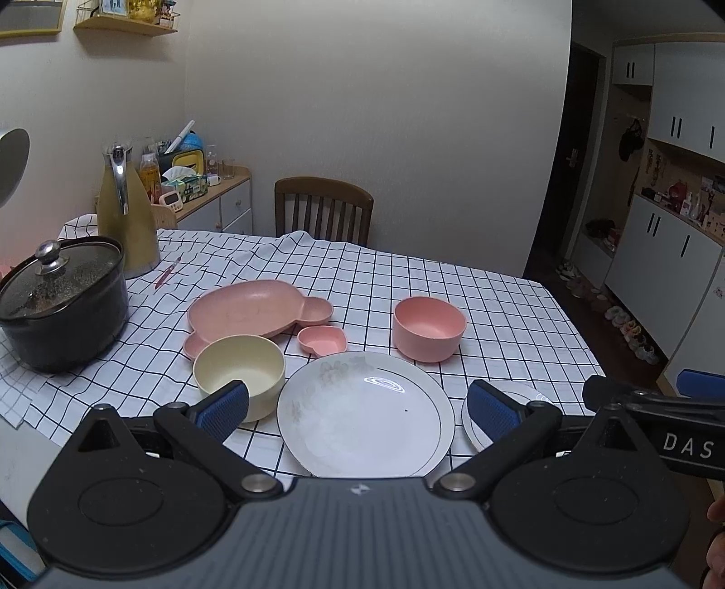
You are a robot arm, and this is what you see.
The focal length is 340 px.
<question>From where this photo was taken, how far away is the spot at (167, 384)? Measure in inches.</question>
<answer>15.7 inches.</answer>
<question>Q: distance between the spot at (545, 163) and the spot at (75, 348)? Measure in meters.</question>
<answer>1.628 meters.</answer>
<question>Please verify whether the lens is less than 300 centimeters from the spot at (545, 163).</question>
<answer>Yes.</answer>
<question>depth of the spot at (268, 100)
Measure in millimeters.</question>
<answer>1202 millimeters.</answer>
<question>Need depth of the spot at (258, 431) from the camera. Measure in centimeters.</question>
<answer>36.6 centimeters.</answer>
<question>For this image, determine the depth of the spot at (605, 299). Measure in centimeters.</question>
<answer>224.4 centimeters.</answer>
